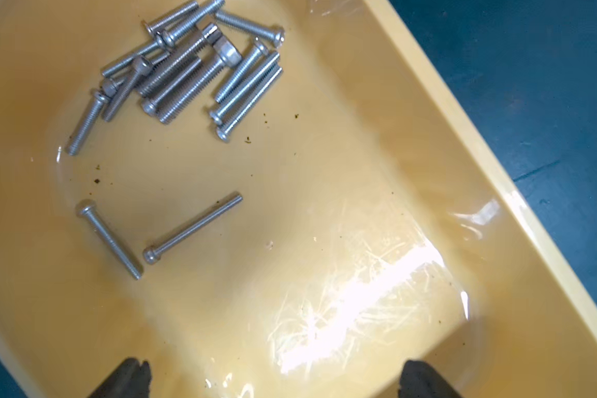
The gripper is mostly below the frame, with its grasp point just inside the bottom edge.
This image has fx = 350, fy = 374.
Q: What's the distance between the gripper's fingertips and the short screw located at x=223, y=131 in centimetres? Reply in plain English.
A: Straight-line range from the fingertips to the short screw located at x=223, y=131: 10 centimeters.
